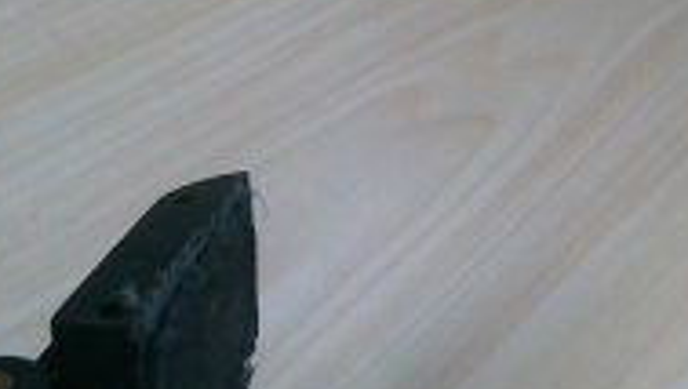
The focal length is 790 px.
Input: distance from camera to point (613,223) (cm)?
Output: 21.7 cm
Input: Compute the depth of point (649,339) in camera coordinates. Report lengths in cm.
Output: 19.7 cm
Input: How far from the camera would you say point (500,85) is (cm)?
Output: 24.1 cm
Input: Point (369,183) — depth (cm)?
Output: 21.6 cm
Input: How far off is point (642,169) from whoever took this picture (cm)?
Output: 22.9 cm
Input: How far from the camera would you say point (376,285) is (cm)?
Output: 19.9 cm
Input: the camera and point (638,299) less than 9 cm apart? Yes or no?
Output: No
